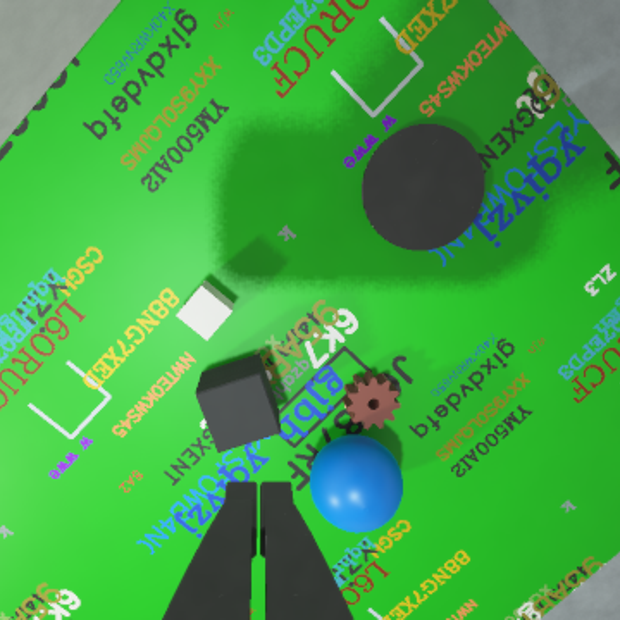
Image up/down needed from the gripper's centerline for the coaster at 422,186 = up
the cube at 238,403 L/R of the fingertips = left
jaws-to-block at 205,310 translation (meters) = 0.036 left, 0.024 up, 0.183 forward
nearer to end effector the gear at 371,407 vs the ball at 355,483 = ball
